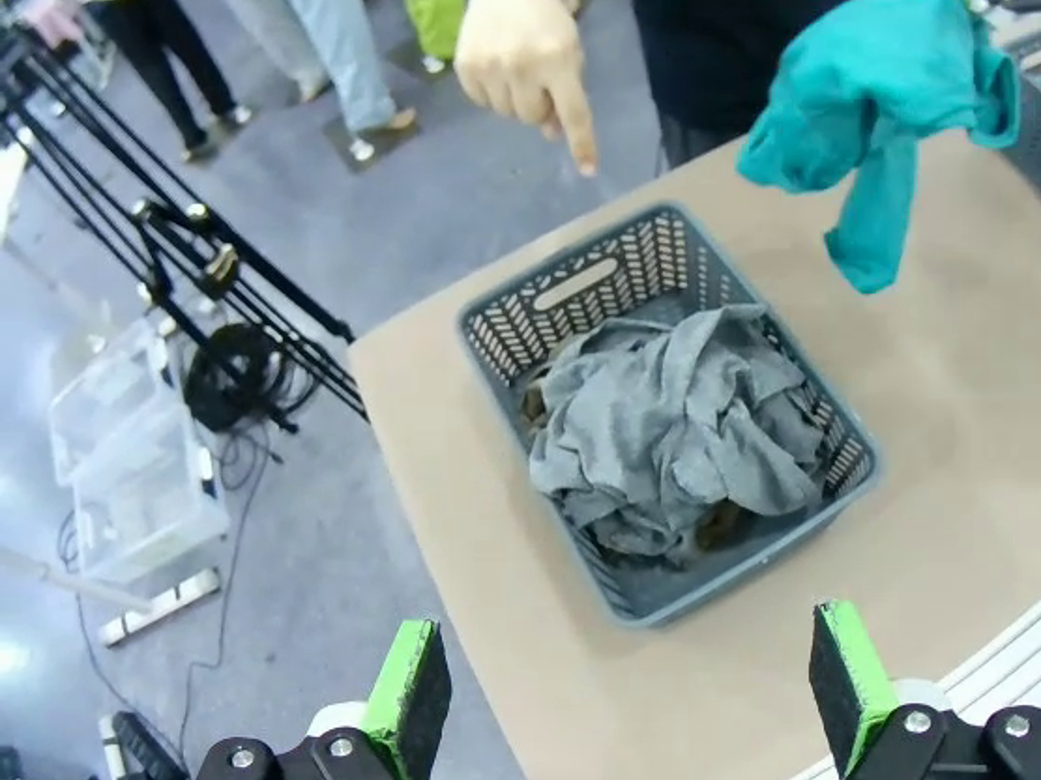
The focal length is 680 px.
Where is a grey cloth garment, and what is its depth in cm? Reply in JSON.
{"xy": [680, 418], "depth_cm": 45.2}
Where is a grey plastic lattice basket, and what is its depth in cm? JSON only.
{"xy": [656, 266], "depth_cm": 63.1}
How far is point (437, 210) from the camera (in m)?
1.940
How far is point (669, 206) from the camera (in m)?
0.566
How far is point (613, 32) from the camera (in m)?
2.159
